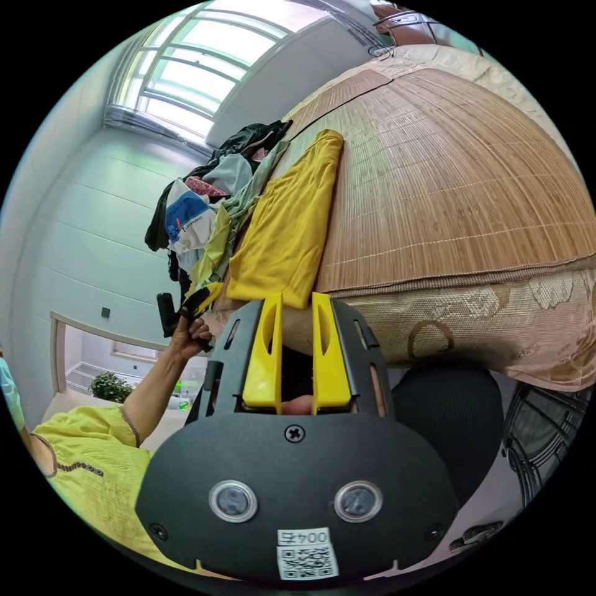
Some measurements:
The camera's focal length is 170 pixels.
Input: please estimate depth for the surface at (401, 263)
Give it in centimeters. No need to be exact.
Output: 17 centimeters.
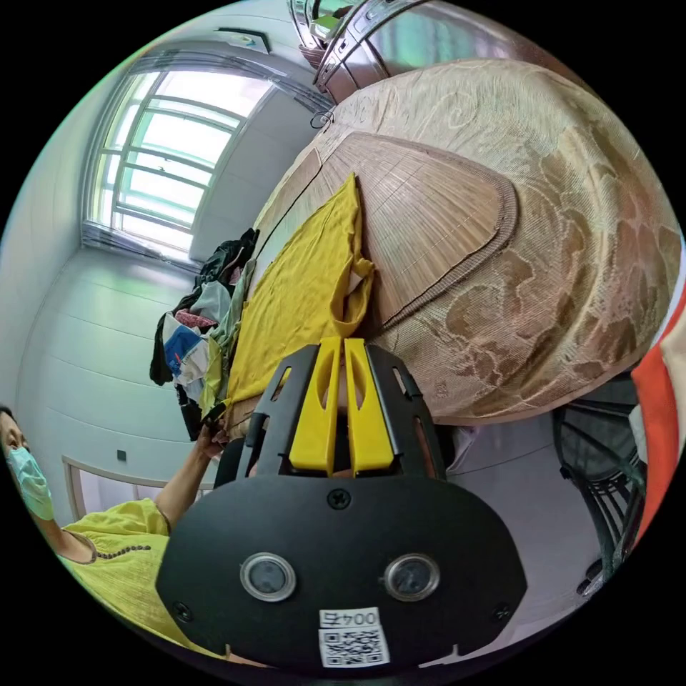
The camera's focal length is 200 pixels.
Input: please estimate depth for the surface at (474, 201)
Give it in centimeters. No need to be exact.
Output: 14 centimeters.
